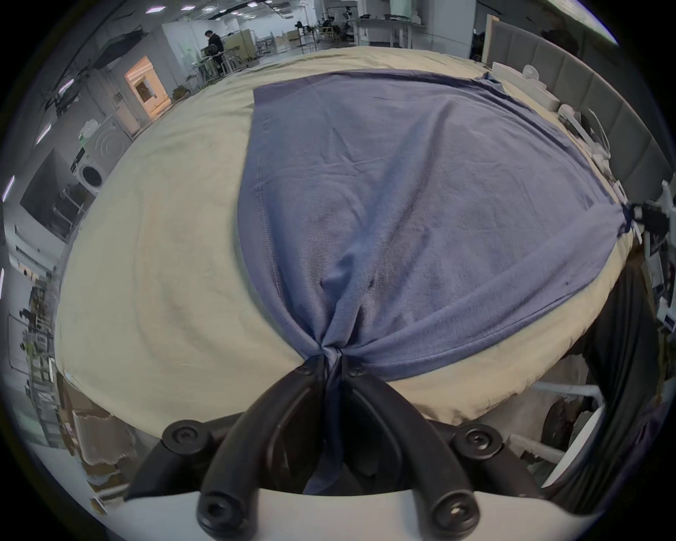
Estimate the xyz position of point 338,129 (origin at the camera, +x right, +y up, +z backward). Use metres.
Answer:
(0.001, 0.146, -0.172)

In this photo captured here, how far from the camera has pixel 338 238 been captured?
0.136 m

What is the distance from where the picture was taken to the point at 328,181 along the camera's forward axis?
0.150 meters

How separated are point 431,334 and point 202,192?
0.750ft

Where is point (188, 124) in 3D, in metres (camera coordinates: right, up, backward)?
(-0.319, 0.313, -0.268)

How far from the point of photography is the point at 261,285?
0.403ft

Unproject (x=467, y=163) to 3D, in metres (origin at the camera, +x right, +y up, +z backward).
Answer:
(0.135, 0.113, -0.161)

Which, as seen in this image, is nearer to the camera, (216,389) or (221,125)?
(216,389)

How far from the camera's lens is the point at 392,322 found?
0.382 ft

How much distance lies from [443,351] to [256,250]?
141 millimetres

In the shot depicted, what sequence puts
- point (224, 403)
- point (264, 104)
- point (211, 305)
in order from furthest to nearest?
point (264, 104), point (211, 305), point (224, 403)

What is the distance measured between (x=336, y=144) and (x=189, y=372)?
22.6 cm

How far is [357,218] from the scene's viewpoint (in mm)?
141

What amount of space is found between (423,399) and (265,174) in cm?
21.0

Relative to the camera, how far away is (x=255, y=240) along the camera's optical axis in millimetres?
134

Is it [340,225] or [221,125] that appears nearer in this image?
[340,225]

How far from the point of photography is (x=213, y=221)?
14.3 centimetres

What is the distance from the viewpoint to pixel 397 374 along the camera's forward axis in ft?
0.347

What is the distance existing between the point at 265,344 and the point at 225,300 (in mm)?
42

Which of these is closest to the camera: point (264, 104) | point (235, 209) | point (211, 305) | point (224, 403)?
point (224, 403)

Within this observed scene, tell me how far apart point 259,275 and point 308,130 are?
0.519ft

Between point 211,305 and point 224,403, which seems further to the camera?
point 211,305

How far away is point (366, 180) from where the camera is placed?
152mm
